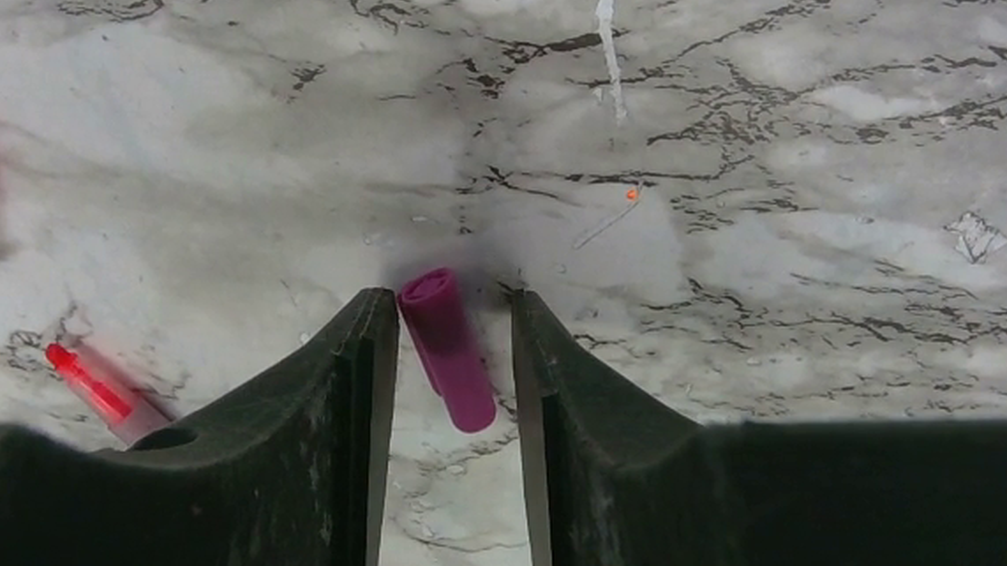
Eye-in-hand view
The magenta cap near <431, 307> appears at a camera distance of 0.146 meters.
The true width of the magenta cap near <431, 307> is 0.012 meters.
